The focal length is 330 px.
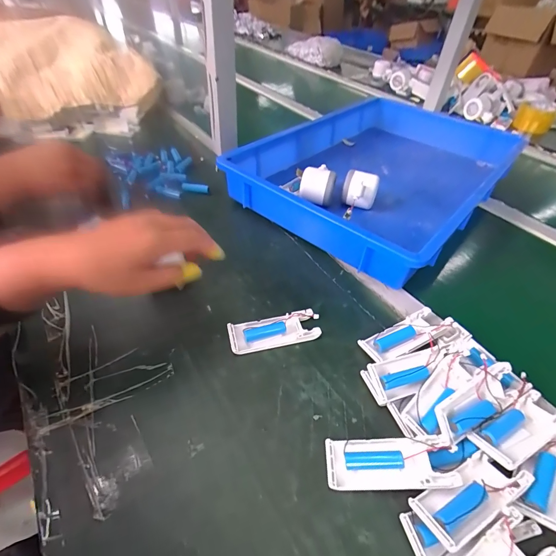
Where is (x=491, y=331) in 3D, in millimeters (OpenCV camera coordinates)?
(492, 123, 752)

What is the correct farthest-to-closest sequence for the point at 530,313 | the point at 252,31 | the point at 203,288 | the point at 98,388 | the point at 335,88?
the point at 252,31
the point at 335,88
the point at 530,313
the point at 203,288
the point at 98,388

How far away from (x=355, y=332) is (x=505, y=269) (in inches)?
20.01

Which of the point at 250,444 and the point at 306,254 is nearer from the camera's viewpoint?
the point at 250,444

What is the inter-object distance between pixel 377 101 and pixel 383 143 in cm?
11.6

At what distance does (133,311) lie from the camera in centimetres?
40.4

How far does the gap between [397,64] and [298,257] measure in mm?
1041

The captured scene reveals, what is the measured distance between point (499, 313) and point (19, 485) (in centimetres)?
122.2

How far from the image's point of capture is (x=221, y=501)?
27.2cm

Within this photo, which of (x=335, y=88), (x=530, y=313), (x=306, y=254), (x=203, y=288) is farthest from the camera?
(x=335, y=88)

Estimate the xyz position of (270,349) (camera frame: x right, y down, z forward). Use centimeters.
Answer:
(-0.9, 8.3, 37.6)

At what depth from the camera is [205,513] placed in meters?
0.27

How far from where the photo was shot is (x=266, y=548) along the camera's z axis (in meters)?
0.25

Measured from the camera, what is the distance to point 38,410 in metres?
0.32

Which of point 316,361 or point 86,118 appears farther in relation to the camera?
point 86,118

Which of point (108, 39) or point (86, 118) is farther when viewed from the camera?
point (108, 39)

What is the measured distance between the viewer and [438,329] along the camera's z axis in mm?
379

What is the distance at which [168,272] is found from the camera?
1.026 ft

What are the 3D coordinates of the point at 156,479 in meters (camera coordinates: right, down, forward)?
(-0.104, 0.173, 0.280)

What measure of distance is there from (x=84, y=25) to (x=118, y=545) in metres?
1.16

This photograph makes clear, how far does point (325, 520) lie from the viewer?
26.8cm

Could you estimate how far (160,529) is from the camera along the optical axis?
25.6 cm

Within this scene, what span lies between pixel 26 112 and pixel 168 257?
0.74 meters
